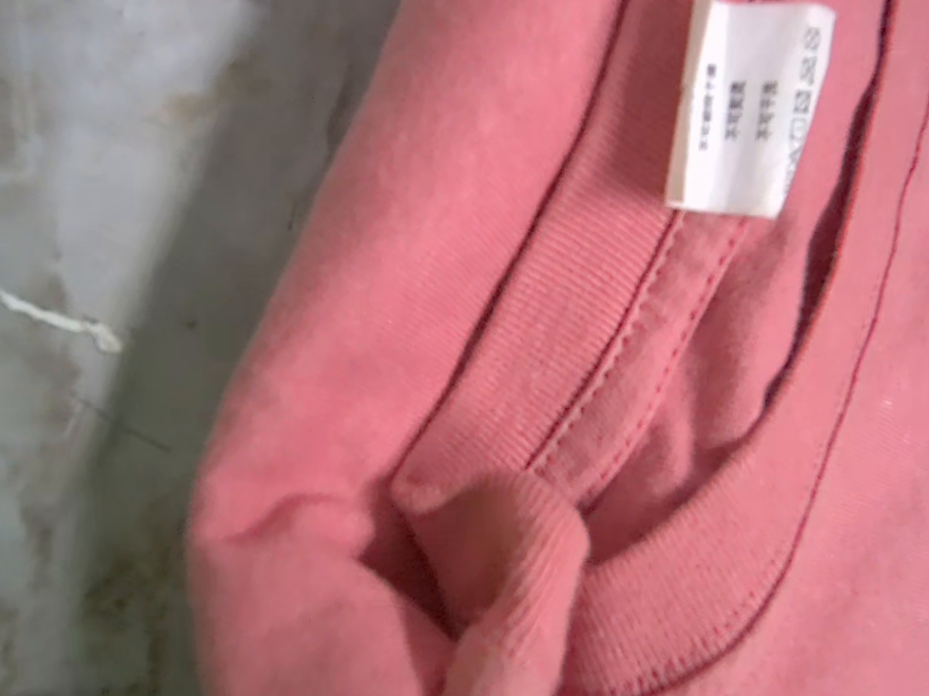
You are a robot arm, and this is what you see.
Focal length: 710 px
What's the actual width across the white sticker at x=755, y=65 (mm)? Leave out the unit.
19
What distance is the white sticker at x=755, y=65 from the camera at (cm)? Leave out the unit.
9.8
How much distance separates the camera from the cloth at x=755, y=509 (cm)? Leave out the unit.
10.3
